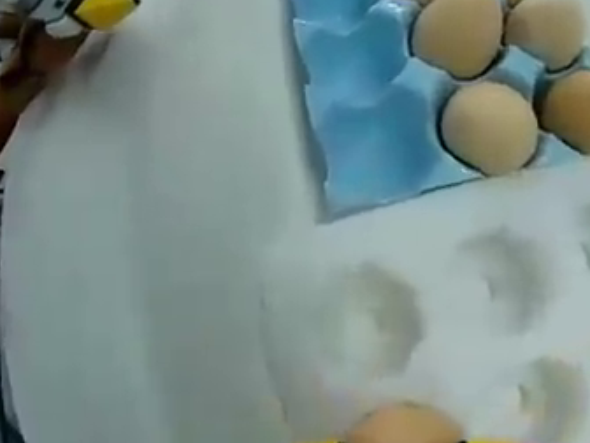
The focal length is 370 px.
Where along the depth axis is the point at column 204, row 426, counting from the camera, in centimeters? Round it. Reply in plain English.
Its depth is about 16 cm.
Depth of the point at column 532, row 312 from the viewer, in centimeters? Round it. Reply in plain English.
I'd say 11 cm.
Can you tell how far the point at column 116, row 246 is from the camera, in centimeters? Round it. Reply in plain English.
Roughly 21 cm from the viewpoint.
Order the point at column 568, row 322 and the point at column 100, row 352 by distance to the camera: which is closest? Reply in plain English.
The closer one is the point at column 568, row 322.
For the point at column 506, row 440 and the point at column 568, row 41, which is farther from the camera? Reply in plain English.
I'd go with the point at column 568, row 41.
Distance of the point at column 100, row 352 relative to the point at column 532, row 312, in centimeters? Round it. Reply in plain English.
The distance is about 23 cm.
